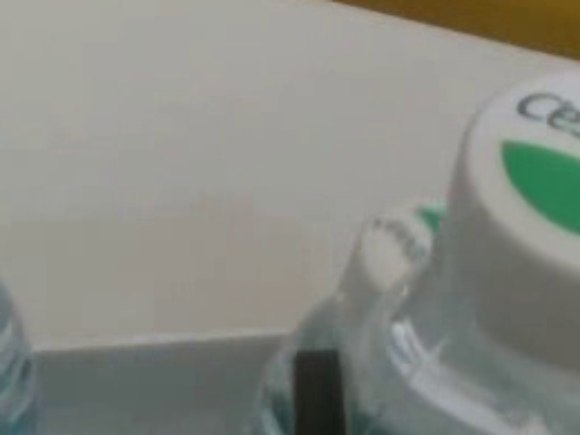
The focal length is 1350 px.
**Need depth of the cap seen at x=395, y=246 from the camera. [cm]**
27.6 centimetres.

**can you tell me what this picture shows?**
it's a blurry close-up of clear plastic bottles with white and green caps in front of a plain pale surface, with a dark upright piece at the bottom.

**How far does the point at x=175, y=284 lie from the point of view of this shot? [cm]**
50.3 centimetres.

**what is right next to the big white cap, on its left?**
a smaller-looking white cap with a bit of green on it is just to its left.

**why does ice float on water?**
ice is less dense than liquid water, because water expands as it freezes.

**Could you figure out which of the point at x=429, y=65 and the point at x=429, y=10 is farther away?**
The point at x=429, y=10.

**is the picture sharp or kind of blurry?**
it's pretty blurry and soft, with little fine detail.

**Distance of the point at x=262, y=7 from the lens? [cm]**
61.7 centimetres.

